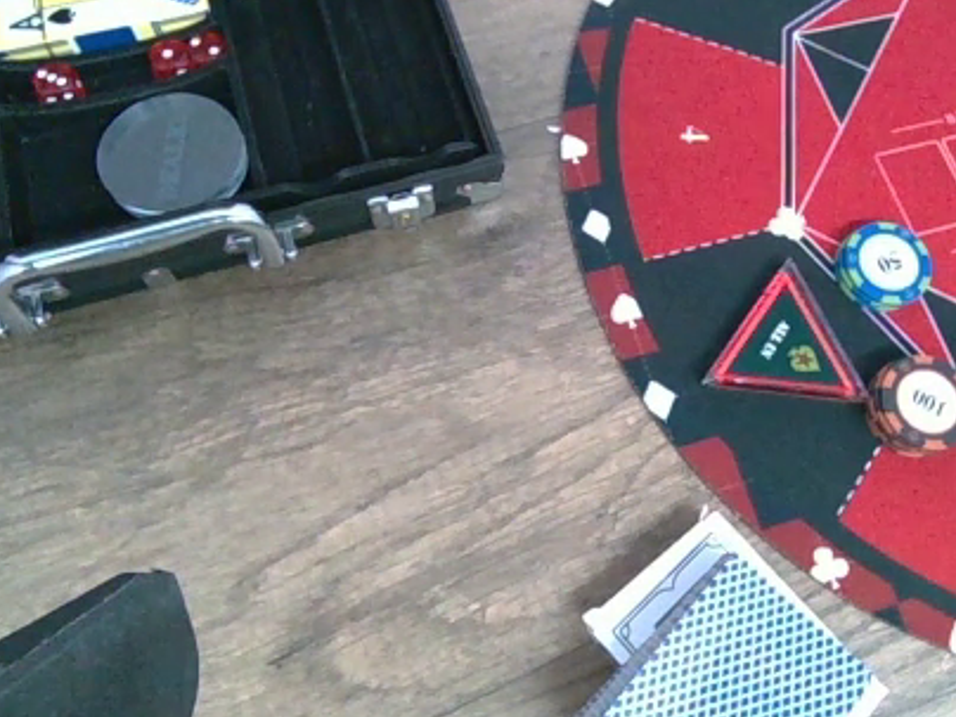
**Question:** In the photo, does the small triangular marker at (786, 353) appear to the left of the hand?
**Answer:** nope

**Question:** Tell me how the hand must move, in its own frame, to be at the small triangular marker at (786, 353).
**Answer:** right 7.2 cm, down 12.2 cm, forward 27.7 cm

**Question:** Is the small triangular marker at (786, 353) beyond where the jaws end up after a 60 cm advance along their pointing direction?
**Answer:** nope

